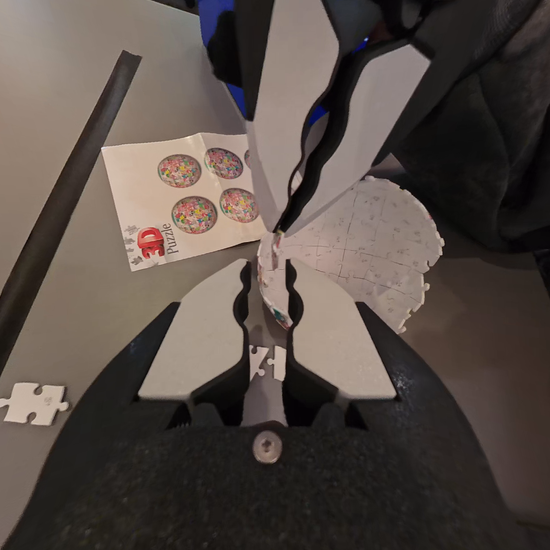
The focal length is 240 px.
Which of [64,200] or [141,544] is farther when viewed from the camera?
[64,200]

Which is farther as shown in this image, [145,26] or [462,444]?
[145,26]

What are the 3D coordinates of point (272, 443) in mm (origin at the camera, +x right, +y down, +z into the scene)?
(-1, 36, 50)

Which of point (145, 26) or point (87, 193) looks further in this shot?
point (145, 26)

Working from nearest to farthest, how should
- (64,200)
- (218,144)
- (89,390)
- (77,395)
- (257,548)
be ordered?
(257,548)
(89,390)
(77,395)
(64,200)
(218,144)

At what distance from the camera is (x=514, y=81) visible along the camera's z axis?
174 mm

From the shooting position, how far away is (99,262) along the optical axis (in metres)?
0.21

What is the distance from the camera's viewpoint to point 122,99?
0.28 meters

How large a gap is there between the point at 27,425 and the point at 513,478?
1.347 ft

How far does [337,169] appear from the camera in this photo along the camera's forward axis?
0.375 feet

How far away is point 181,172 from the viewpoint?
266mm

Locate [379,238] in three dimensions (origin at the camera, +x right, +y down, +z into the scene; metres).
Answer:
(0.090, -0.031, 0.208)

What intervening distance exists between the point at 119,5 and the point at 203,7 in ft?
0.46

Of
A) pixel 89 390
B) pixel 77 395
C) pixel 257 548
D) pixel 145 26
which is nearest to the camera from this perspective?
pixel 257 548

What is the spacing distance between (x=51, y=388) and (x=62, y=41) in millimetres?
399

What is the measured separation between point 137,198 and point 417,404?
0.904 ft

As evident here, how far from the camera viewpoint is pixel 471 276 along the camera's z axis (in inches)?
12.24

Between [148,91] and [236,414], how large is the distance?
1.236ft

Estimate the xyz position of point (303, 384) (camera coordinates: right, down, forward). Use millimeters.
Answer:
(8, 32, 69)

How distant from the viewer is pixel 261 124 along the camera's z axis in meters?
0.10

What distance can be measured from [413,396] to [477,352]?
0.944 ft

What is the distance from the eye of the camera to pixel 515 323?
0.30 meters

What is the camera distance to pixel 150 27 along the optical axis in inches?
13.49
